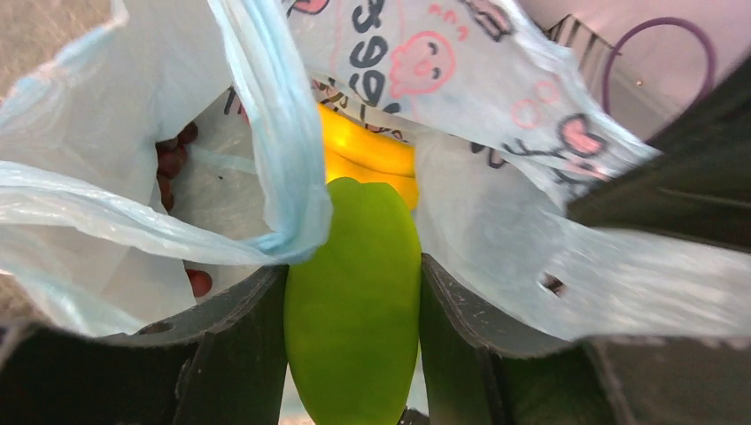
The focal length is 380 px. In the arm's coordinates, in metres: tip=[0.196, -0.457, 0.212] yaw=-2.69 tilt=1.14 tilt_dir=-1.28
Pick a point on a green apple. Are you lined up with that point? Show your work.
Green apple: pixel (354, 310)
Where the gripper would land, going straight down: (358, 259)
Error right in the image ≈ -0.008 m
Error up in the image ≈ -0.019 m
Image right, in the arm's axes = (cos(yaw), sin(yaw)) = (cos(-2.69), sin(-2.69)) = (-0.900, -0.436)
Image up, in the arm's axes = (-sin(yaw), cos(yaw)) = (0.436, -0.900)
Move = error right × image right + error up × image up = -0.008 × (-0.900, -0.436) + (-0.019) × (0.436, -0.900) = (-0.001, 0.021) m
New position = tip + move = (0.196, -0.457) + (-0.001, 0.021) = (0.195, -0.436) m
Length of the move = √((-0.001)² + 0.021²) = 0.021 m
Lined up (within 0.02 m)? 0.021 ≥ 0.02, so no
